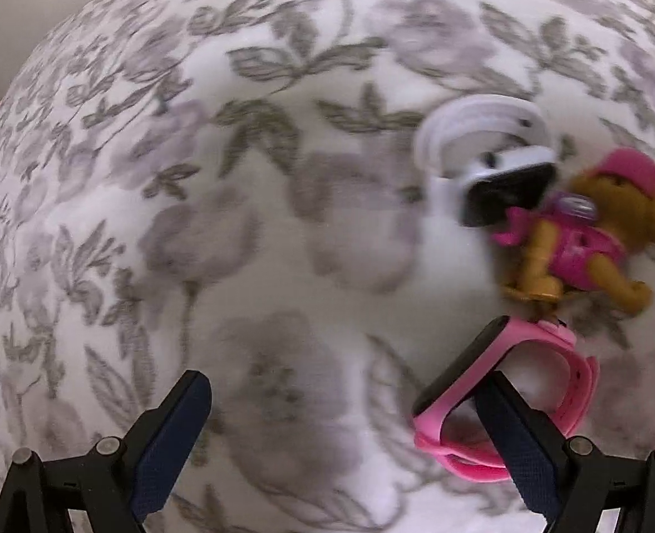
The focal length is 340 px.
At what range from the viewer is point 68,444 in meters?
0.142

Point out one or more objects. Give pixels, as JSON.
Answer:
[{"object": "pink watch", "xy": [521, 387]}]

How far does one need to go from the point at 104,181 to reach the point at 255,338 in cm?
14.3

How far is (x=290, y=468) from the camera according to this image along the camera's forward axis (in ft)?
0.375

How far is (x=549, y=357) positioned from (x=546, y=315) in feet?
0.052

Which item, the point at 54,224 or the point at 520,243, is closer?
the point at 520,243

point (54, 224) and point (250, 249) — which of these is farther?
point (54, 224)

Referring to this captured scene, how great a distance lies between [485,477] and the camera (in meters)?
0.093

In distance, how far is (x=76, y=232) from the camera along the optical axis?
0.171 m

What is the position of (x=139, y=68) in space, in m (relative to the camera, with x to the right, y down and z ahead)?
(-0.141, -0.148, 0.197)

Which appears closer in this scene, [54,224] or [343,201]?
[343,201]

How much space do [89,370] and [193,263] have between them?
91 mm

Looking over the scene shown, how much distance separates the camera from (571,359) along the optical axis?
0.093 metres

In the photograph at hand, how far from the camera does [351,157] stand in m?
0.136

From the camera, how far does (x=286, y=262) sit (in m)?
0.132

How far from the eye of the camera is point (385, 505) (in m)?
0.103

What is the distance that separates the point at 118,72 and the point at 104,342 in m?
0.212

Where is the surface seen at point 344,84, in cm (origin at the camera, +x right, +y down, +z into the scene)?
(0.7, -8.6, 14.5)
